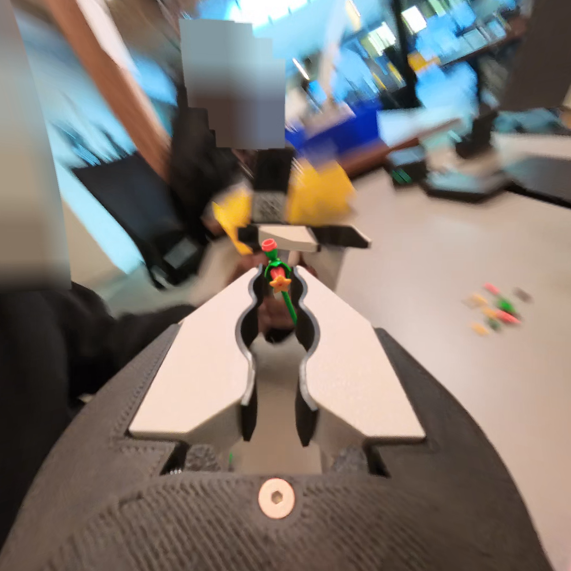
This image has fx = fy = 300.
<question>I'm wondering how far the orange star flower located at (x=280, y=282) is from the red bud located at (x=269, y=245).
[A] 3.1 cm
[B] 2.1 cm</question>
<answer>[B] 2.1 cm</answer>
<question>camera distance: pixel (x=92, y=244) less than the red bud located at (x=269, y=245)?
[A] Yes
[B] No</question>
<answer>[B] No</answer>
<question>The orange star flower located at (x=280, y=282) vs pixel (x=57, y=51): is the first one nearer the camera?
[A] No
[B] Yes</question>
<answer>[B] Yes</answer>
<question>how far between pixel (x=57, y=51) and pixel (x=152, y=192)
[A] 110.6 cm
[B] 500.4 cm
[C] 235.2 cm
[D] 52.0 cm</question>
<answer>[B] 500.4 cm</answer>
